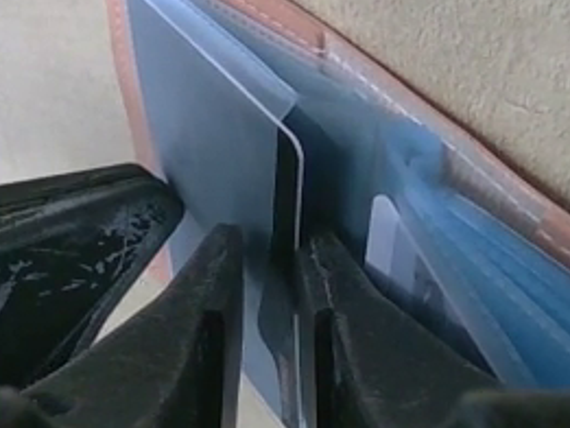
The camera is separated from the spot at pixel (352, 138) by 12 centimeters.
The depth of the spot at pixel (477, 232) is 11 centimeters.
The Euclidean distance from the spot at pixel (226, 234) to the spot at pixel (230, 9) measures 4 centimeters.
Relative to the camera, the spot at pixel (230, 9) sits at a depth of 14 centimeters.
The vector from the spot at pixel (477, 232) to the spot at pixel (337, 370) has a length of 3 centimeters.
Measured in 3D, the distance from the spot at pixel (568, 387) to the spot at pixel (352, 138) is 5 centimeters.
